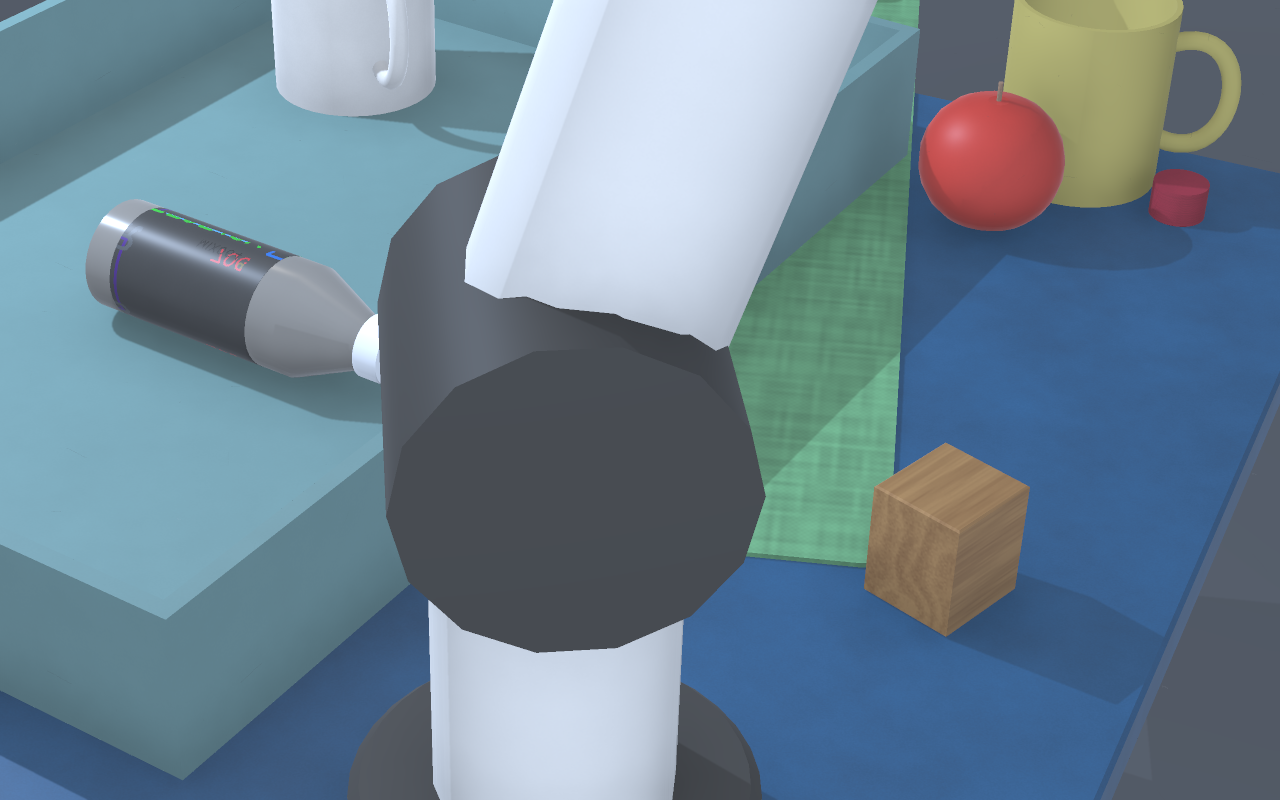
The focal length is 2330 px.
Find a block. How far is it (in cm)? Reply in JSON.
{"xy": [945, 538], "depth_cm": 91.4}
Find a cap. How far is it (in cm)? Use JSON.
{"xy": [1179, 197], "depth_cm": 121.9}
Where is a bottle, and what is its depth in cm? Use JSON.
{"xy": [231, 293], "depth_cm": 105.1}
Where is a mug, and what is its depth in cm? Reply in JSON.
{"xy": [1111, 88], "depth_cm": 120.5}
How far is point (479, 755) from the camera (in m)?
0.761
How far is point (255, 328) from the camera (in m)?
1.046
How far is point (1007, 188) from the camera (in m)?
1.177
